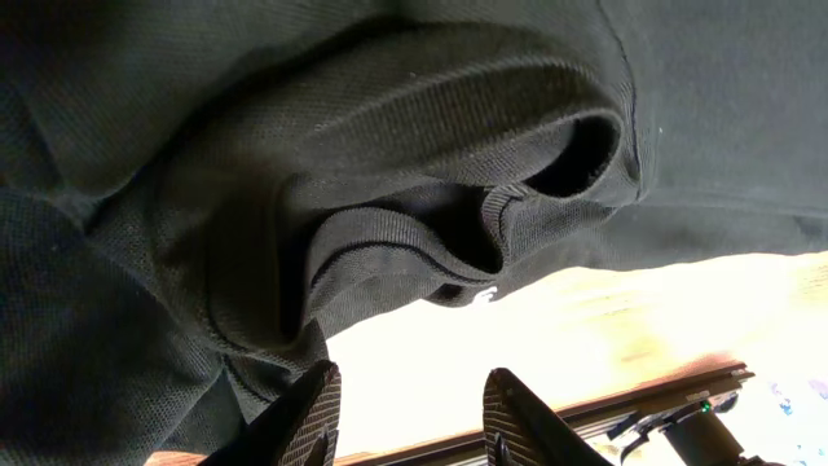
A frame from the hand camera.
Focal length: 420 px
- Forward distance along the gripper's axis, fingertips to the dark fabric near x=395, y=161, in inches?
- 0.6 in
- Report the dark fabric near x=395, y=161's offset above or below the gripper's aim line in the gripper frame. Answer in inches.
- up 1.9 in
